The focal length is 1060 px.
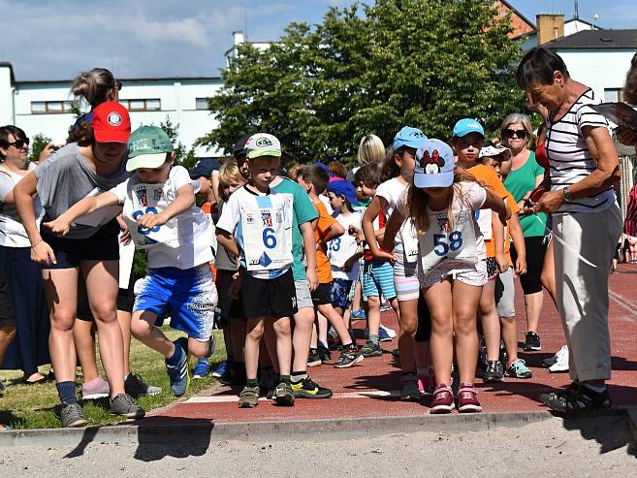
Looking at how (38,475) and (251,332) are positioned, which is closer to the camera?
(38,475)

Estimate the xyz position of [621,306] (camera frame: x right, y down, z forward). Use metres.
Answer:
(4.39, 0.99, 15.38)

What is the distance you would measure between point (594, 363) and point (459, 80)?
156 ft

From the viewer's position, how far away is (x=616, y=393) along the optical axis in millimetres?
7480

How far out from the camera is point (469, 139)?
8.54 meters

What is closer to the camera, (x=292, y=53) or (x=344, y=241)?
(x=344, y=241)

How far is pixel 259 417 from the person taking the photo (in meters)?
7.37

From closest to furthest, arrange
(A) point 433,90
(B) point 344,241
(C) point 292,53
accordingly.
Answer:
(B) point 344,241, (A) point 433,90, (C) point 292,53

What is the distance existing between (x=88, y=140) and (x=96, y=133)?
0.31 metres

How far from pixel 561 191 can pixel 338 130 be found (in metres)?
50.3

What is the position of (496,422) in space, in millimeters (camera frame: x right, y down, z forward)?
(1123, 1153, 6663)

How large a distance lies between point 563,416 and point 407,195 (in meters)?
1.84

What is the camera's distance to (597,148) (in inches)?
250

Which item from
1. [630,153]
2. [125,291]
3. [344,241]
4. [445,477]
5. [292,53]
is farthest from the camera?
[292,53]

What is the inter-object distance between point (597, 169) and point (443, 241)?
126 centimetres

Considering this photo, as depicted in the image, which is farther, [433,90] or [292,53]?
[292,53]

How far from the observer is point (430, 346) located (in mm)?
7300

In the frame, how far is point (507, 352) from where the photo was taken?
9.03 metres

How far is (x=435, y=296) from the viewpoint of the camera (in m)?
7.23

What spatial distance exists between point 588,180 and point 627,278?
56.6 feet

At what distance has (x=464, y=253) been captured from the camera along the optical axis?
284 inches

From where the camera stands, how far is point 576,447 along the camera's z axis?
6.13m

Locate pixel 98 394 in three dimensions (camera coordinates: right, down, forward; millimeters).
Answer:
(-1703, 1201, 8193)
